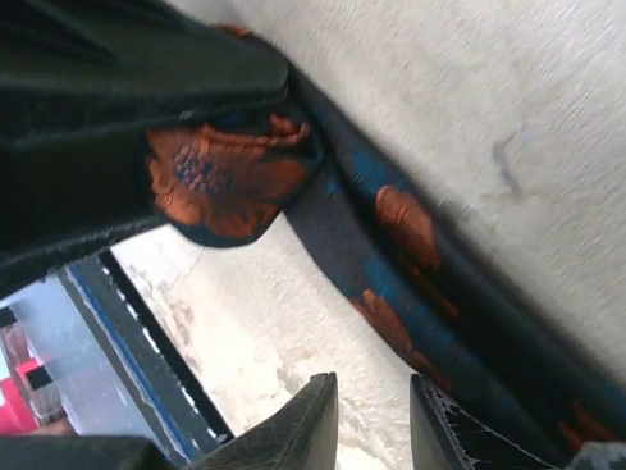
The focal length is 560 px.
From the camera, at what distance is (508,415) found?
0.124 m

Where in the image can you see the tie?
[402, 260]

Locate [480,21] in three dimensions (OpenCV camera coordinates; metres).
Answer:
(0.031, -0.040, 0.101)

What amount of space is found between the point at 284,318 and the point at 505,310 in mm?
108

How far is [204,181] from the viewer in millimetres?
135

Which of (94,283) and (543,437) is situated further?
(94,283)

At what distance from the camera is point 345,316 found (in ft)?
0.584

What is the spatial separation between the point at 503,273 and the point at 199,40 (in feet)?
0.301

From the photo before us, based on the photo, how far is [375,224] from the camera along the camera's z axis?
14.0cm

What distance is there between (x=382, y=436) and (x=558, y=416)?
0.084 meters

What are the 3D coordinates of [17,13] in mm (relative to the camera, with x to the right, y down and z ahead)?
(-60, -45, 121)

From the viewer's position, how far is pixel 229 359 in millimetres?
275

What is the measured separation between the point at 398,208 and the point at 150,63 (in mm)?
65

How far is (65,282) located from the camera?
1.518ft

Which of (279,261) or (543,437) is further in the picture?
(279,261)

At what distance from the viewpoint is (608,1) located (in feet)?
0.269

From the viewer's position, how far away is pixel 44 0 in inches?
5.17

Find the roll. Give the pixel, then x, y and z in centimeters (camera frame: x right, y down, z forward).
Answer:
(223, 177), at (-2.1, -1.3, 13.4)
